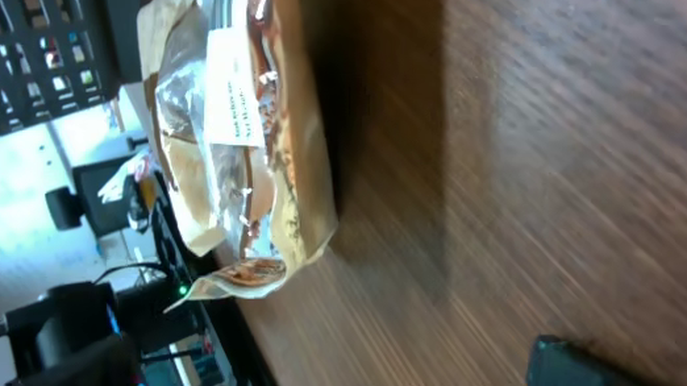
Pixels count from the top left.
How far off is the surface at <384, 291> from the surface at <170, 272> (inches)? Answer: 12.7
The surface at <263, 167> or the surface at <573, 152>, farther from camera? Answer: surface at <263, 167>
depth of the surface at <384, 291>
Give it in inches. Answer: 6.0
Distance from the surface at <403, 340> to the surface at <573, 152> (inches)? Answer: 3.8
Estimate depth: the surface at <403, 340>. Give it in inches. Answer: 5.9
